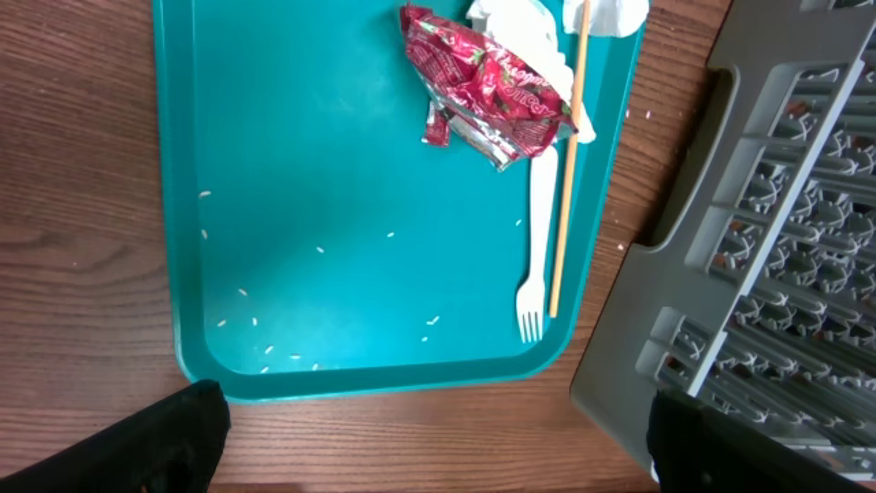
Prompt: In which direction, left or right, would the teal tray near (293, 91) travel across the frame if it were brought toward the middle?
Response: right

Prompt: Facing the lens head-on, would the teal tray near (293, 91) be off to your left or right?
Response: right

